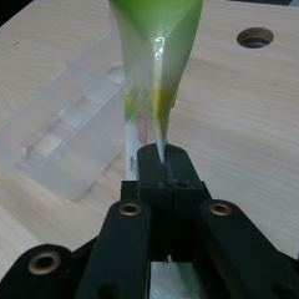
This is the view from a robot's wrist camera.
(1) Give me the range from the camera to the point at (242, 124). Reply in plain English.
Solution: The estimated depth of the point at (242, 124) from the camera is 12.5 inches.
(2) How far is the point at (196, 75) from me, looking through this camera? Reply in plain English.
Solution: The estimated depth of the point at (196, 75) from the camera is 14.9 inches.
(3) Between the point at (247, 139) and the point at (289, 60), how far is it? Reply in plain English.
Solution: The 3D distance between the point at (289, 60) and the point at (247, 139) comes to 5.4 inches.
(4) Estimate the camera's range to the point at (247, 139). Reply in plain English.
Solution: Along the camera's viewing axis, the point at (247, 139) is 12.0 inches out.
